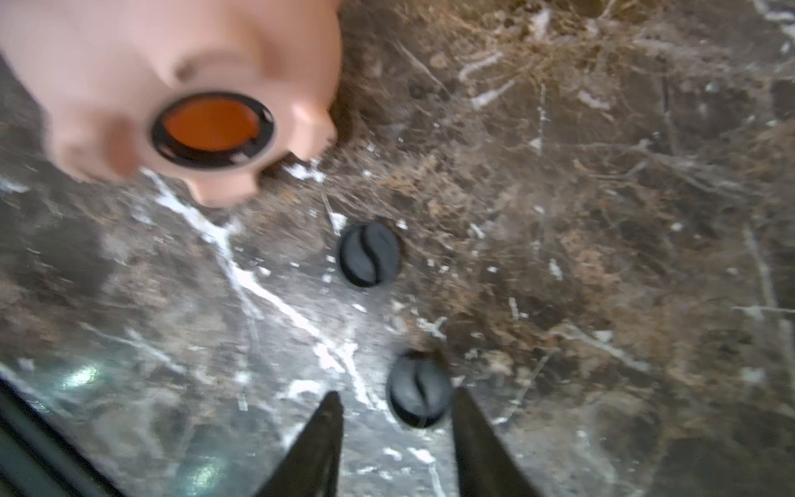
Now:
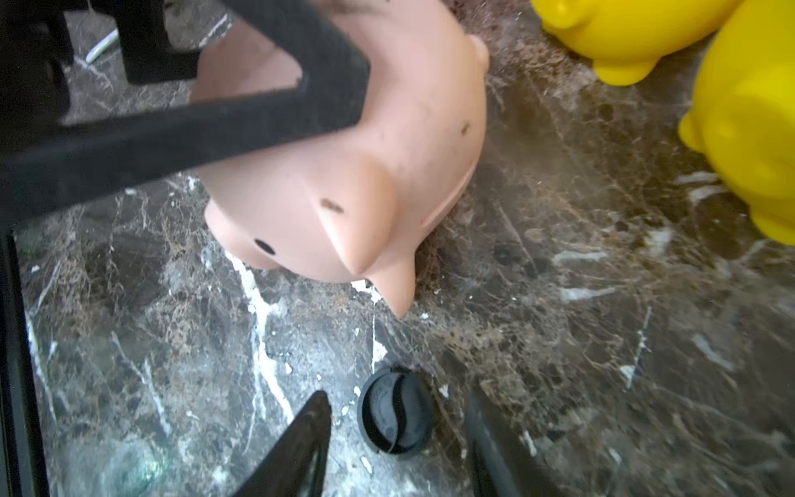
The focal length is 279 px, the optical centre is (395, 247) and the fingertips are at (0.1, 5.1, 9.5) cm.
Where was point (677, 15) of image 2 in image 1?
out of view
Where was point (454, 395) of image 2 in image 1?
[411, 224]
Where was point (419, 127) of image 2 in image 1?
out of view
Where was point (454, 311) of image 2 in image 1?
[390, 158]
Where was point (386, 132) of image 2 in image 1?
out of view
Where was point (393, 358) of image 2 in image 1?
[353, 219]
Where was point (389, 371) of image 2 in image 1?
[351, 229]
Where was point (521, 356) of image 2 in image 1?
[454, 169]
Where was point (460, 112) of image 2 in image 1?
out of view
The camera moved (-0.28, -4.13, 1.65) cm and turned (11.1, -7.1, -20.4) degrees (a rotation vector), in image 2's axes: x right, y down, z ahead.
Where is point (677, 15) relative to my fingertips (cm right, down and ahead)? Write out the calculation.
In image 1: out of view, so can't triangulate
Depth ~ 10.7 cm
Right of the camera ~ 10.9 cm
Down from the camera ~ -8.3 cm
Offset = (right, down, depth) - fingertips = (10.9, -8.3, 10.7) - (0.1, 5.1, 9.5) = (10.8, -13.4, 1.2) cm
Is that point where the fingertips would close? no
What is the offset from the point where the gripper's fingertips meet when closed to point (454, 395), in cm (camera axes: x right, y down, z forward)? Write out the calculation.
In image 1: (411, 224)
Lens distortion: small, but non-square pixels can throw off triangulation
Depth ~ 13.1 cm
Right of the camera ~ 2.8 cm
Down from the camera ~ 6.5 cm
Offset = (right, down, depth) - fingertips = (2.8, 6.5, 13.1) - (0.1, 5.1, 9.5) = (2.7, 1.4, 3.6) cm
Is that point where the fingertips would close? no
